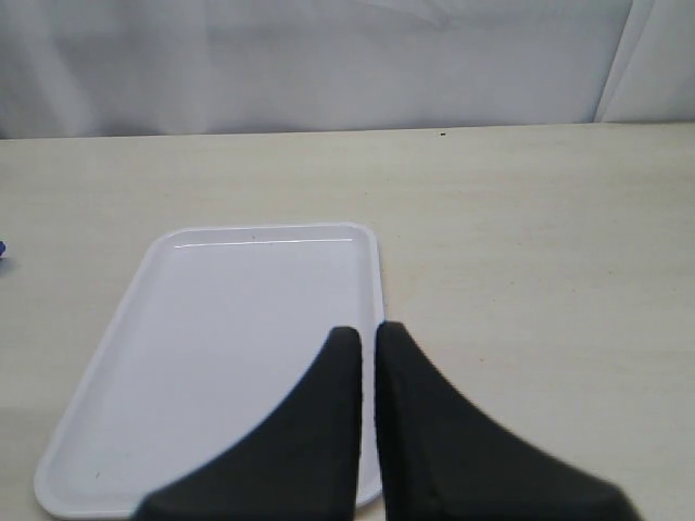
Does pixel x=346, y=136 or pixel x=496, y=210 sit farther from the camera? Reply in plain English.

Checking pixel x=346, y=136 against pixel x=496, y=210, the farther from the camera turns out to be pixel x=346, y=136.

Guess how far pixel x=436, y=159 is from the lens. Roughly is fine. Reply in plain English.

Pixel x=436, y=159 sits 58cm from the camera.

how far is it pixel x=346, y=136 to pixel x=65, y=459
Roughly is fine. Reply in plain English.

Measured in 3D, the distance from pixel x=346, y=136 to pixel x=65, y=459 is 45cm.

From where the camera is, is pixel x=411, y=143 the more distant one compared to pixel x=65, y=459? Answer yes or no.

Yes

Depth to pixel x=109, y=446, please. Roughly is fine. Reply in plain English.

The camera sees pixel x=109, y=446 at a depth of 30cm.

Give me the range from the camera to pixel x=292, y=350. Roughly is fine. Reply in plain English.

In this image, the depth of pixel x=292, y=350 is roughly 36cm.

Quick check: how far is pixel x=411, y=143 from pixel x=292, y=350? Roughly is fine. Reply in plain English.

In the real scene, pixel x=411, y=143 and pixel x=292, y=350 are separated by 33cm, point to point.

